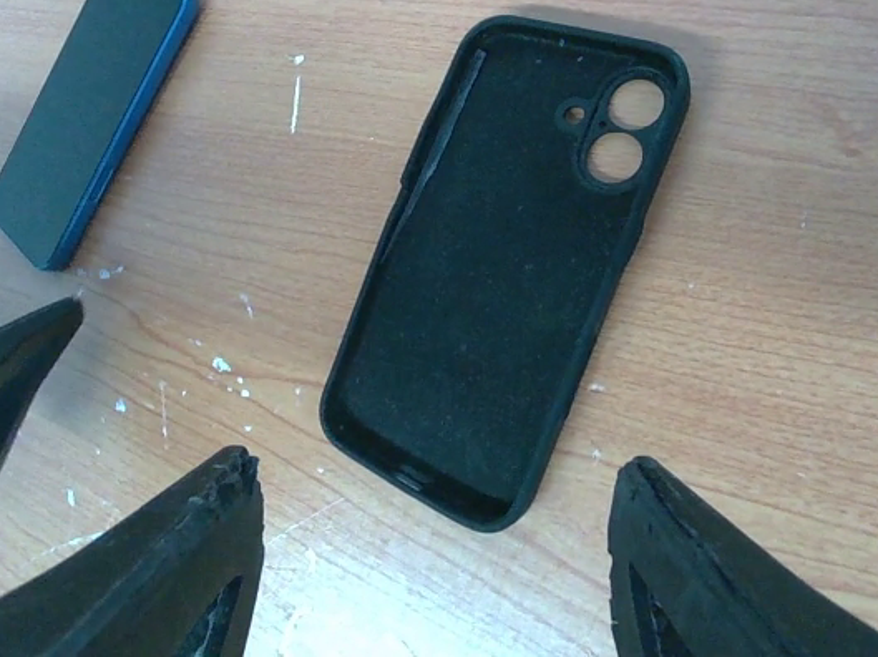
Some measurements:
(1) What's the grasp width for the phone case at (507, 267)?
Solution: 7.7 centimetres
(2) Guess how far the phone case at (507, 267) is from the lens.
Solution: 20.2 centimetres
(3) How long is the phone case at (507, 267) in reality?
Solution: 15.2 centimetres
